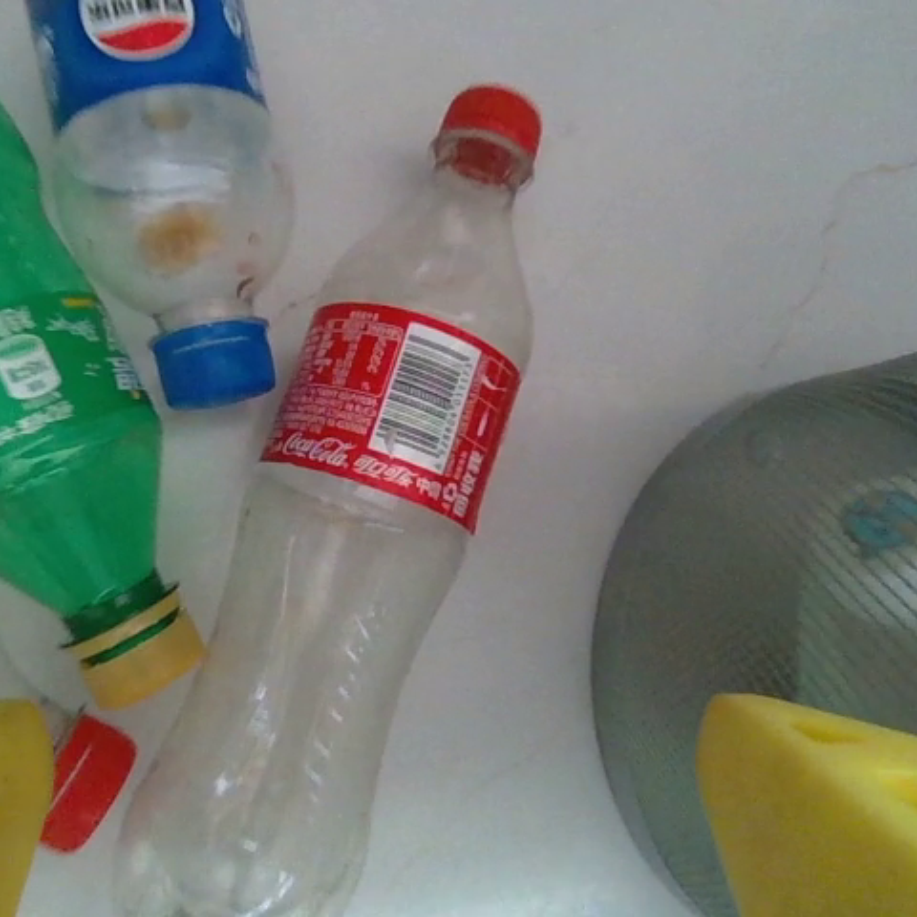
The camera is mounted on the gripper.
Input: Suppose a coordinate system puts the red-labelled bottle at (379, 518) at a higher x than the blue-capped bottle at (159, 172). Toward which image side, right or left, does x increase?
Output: Right
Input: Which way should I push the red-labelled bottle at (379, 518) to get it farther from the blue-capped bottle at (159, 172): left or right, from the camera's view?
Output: Right
